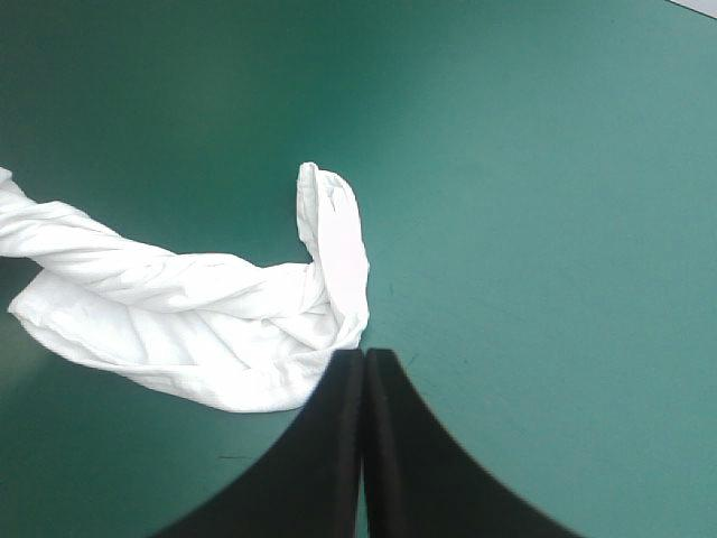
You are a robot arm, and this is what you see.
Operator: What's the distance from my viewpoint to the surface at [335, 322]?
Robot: About 39.9 centimetres
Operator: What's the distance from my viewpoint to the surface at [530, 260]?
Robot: About 42.6 centimetres
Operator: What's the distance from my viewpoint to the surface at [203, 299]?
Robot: About 41.6 centimetres
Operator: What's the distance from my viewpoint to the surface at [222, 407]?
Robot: About 39.2 centimetres
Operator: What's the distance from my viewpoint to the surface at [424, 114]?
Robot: About 47.1 centimetres
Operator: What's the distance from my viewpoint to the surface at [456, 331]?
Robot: About 40.9 centimetres
